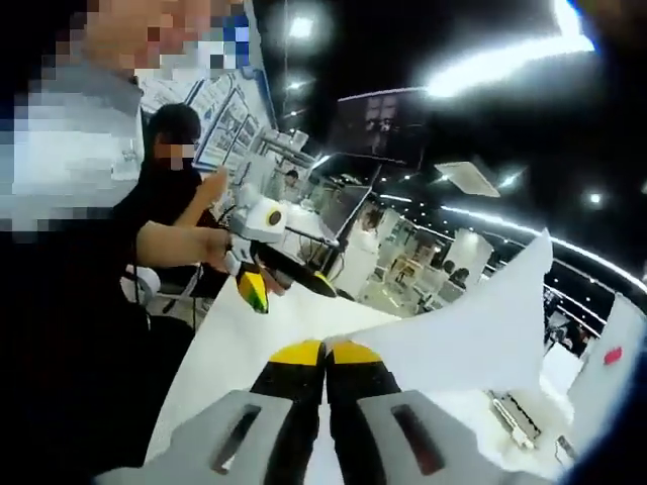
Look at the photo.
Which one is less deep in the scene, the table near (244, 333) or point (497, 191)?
table near (244, 333)
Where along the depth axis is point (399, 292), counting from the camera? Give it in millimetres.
4286
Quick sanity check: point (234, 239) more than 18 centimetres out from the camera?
yes
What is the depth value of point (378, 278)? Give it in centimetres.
299.0
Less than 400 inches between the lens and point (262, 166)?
yes
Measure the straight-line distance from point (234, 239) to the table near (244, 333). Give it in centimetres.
17.7
